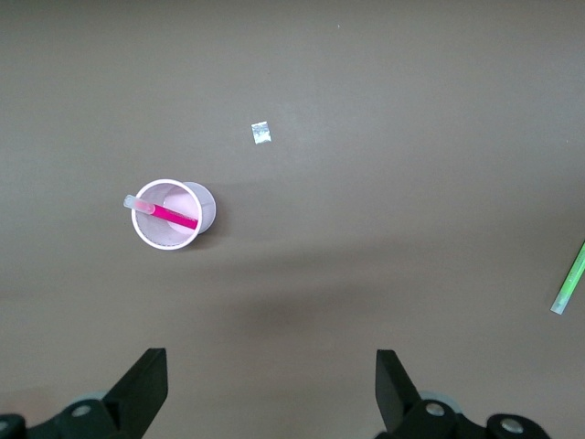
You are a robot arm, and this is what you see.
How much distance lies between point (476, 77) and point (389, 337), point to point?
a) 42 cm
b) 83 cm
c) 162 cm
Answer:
a)
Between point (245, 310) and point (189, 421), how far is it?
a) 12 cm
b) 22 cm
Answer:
b)
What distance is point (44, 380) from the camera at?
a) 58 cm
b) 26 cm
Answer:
a)
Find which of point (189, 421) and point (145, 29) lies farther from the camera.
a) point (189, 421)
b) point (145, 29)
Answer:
a)
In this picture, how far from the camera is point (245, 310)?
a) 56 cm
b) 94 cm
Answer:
a)
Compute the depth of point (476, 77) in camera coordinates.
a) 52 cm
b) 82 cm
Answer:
a)
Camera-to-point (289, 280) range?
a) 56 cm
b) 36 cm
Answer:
a)
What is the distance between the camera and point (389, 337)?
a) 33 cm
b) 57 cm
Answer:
b)
